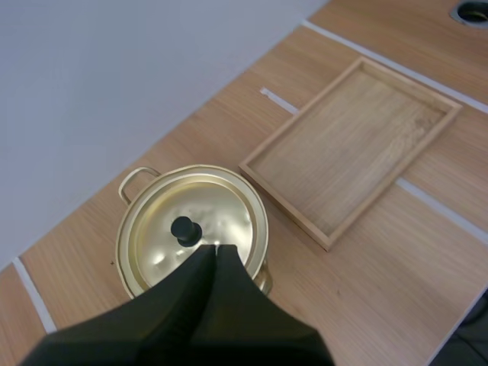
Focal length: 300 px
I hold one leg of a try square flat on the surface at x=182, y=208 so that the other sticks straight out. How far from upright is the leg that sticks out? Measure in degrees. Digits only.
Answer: 10
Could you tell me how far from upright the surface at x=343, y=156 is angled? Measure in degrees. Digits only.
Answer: 90
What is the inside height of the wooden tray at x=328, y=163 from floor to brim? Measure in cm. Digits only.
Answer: 1.6
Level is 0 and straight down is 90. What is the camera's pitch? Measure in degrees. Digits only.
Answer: 61
